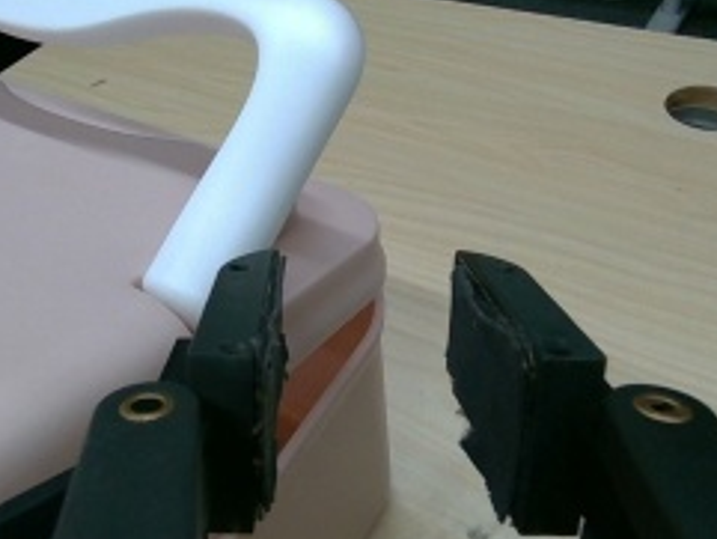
How much distance separates the camera from the surface at 352,7?
A. 26.1 centimetres
B. 57.0 centimetres
C. 38.5 centimetres
D. 17.6 centimetres
Answer:
B. 57.0 centimetres
How far is the surface at 135,78 from the surface at 700,466?
A. 24.6 centimetres
B. 11.2 centimetres
C. 54.1 centimetres
Answer:
C. 54.1 centimetres
What's the depth of the surface at 700,466 in this frame?
A. 46.8 centimetres
B. 24.0 centimetres
C. 12.4 centimetres
D. 6.4 centimetres
Answer:
D. 6.4 centimetres
Along the viewing direction, how far away is the surface at 135,78?
A. 102.5 centimetres
B. 52.5 centimetres
Answer:
B. 52.5 centimetres
